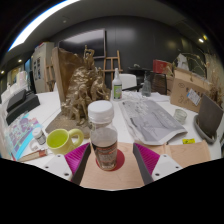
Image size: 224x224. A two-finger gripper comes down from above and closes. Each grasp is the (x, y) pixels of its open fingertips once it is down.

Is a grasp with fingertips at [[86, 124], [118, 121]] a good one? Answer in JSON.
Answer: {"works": true}

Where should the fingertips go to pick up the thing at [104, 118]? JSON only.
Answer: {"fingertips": [[83, 125], [121, 121]]}

